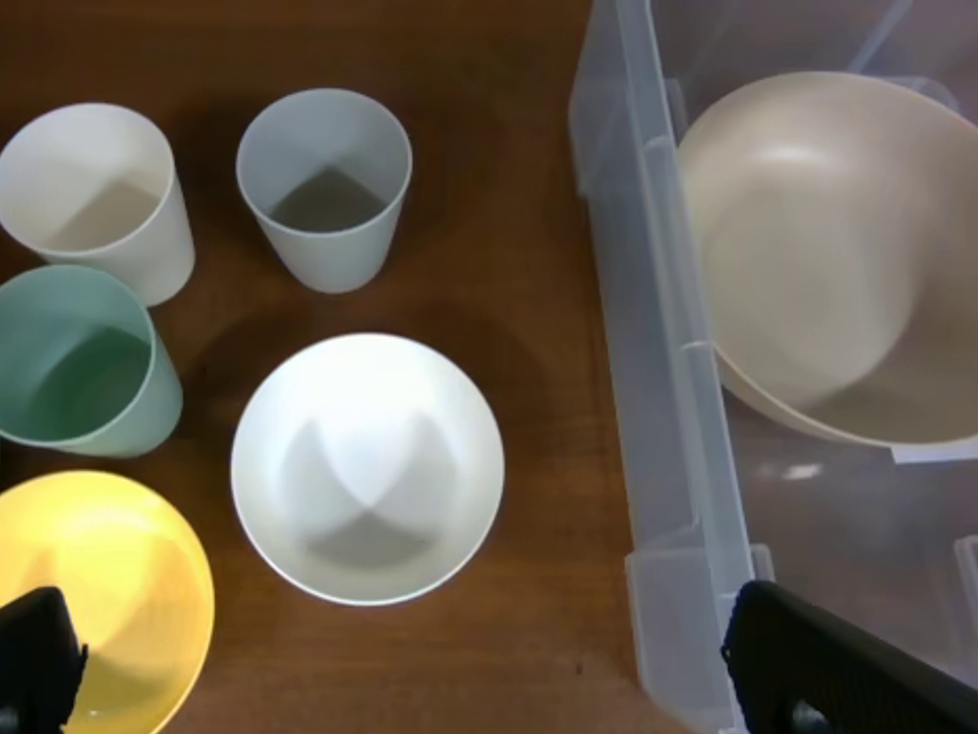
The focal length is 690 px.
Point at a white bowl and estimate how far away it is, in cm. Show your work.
Position in the image: (369, 470)
Edge pixels: (232, 470), (503, 470)
Size in the image = 503 - 232 = 271 px
Real size: about 12.2 cm
Depth = focal length * real size / size in the image = 690 * 12.2 / 271 = 31.1 cm
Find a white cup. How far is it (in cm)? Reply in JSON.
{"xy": [87, 198], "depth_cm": 34.5}
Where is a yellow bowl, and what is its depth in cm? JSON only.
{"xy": [83, 535], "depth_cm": 32.6}
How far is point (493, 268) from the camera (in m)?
0.38
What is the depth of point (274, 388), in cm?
31.3
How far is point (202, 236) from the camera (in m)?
0.38
